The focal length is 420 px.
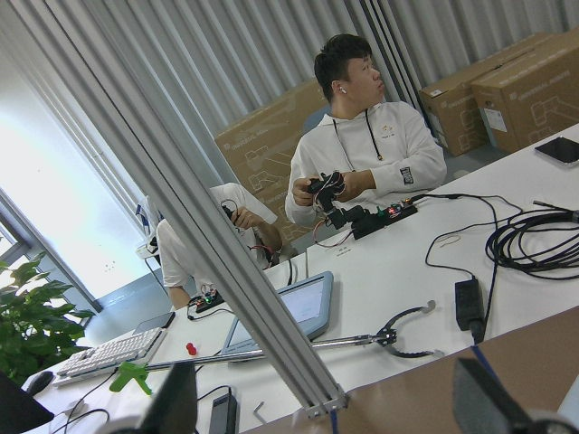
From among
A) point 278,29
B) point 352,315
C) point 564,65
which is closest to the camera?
point 352,315

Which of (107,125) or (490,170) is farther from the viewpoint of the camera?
(490,170)

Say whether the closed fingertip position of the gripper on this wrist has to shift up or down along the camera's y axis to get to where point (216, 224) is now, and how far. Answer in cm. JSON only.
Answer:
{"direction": "up", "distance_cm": 4.8}

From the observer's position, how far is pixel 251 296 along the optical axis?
22.19 inches

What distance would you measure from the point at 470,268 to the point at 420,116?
822 millimetres

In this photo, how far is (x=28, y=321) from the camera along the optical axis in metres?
2.624

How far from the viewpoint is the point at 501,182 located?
110.8cm

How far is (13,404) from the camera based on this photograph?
92.0 cm

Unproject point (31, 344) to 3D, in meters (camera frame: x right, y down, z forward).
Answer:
(-1.580, 0.772, 2.543)

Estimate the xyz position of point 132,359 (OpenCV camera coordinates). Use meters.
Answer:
(-0.470, 0.421, 1.244)

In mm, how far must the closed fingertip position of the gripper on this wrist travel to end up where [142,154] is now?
391

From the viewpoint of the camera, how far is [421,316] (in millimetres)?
844

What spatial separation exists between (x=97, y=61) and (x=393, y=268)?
79.0cm

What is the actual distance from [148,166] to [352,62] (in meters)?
1.110

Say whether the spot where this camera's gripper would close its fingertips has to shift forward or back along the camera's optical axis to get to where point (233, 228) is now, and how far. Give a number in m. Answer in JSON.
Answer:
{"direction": "forward", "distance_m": 0.381}

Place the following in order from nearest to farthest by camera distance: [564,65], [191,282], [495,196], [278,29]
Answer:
[495,196], [191,282], [564,65], [278,29]

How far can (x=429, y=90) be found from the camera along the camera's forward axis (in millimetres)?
3048

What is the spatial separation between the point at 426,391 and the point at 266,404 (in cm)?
36.4

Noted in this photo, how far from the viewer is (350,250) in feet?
3.910

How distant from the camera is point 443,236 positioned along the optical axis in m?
1.033

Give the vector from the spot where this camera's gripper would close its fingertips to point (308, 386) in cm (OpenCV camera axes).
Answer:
(1.4, 19.6, 46.9)

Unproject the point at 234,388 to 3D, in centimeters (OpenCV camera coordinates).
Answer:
(-12.6, 38.0, 93.4)

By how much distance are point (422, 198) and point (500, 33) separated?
100.16 inches

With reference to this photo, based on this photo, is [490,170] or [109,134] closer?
[109,134]

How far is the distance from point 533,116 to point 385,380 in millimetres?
2410

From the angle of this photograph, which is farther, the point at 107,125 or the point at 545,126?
the point at 545,126

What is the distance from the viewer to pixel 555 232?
2.786ft
